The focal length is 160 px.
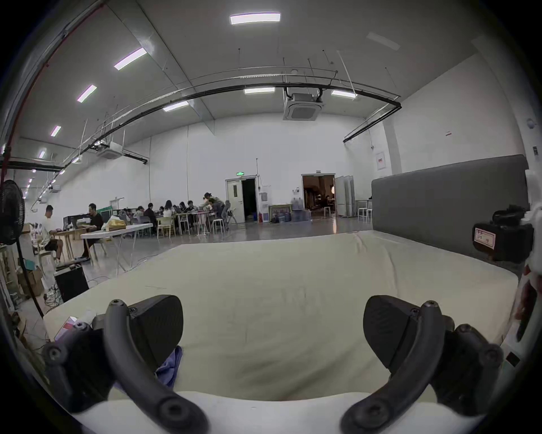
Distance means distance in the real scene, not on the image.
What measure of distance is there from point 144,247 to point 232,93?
6233 millimetres

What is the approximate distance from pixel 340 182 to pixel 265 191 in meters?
3.452

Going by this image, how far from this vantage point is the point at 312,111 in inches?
149.09

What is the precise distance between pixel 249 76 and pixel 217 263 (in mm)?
4317

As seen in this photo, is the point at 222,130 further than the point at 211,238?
Yes

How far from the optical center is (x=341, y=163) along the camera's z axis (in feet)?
23.806

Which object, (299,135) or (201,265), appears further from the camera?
(299,135)

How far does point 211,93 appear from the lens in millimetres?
3032

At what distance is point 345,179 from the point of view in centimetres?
642.5

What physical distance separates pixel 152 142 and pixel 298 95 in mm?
8089

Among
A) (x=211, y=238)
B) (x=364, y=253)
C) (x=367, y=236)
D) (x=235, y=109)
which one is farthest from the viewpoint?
(x=235, y=109)

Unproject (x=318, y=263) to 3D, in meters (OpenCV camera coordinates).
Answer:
(0.256, 0.247, 0.819)

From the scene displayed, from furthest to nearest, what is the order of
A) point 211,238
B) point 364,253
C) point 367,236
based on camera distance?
1. point 211,238
2. point 367,236
3. point 364,253

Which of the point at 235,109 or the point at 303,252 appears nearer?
the point at 303,252

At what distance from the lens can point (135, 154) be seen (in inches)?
237.47

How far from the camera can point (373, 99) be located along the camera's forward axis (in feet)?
16.192

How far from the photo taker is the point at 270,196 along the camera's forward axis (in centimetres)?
728.6

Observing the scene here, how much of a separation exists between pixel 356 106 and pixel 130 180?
12702 mm

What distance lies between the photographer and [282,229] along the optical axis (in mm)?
5130

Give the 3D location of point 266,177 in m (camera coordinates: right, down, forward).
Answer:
(-0.236, -1.814, 7.206)

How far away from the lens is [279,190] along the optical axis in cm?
728.1

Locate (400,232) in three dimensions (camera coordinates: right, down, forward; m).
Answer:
(1.045, 0.122, 1.026)

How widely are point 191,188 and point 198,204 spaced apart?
86.2cm
